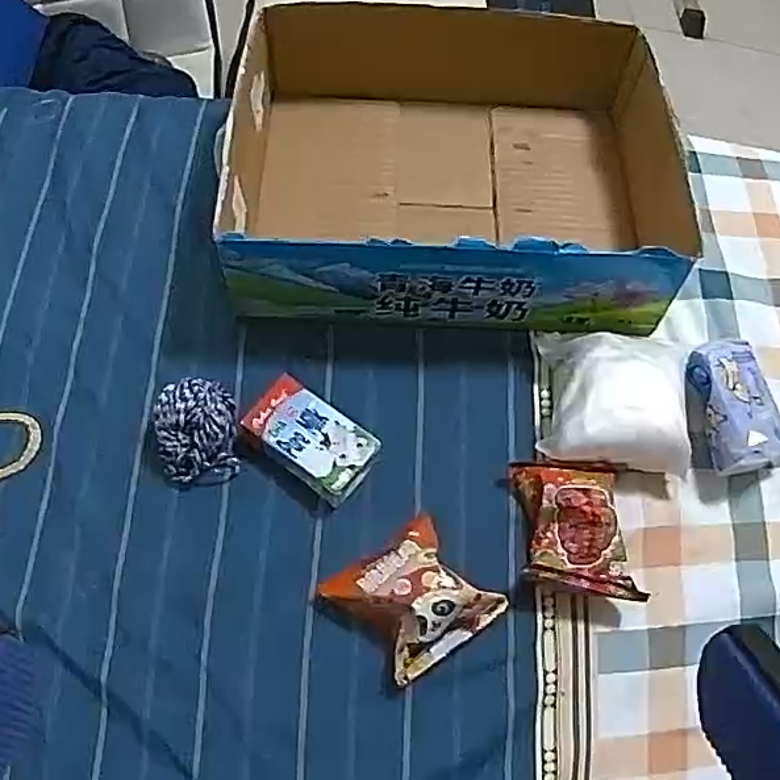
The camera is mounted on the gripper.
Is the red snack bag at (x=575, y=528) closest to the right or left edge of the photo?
right
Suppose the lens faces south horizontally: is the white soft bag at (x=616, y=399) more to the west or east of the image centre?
west
